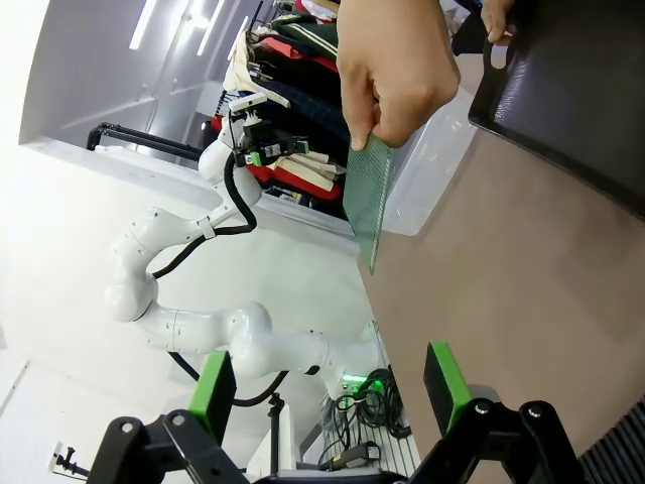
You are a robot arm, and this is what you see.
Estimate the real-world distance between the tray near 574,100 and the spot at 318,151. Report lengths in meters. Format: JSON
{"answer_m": 1.63}

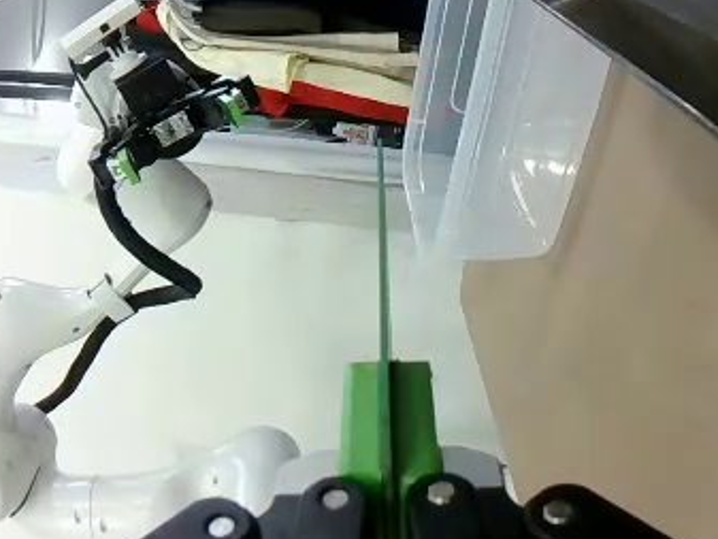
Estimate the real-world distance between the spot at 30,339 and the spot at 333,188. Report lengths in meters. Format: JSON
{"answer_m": 1.30}

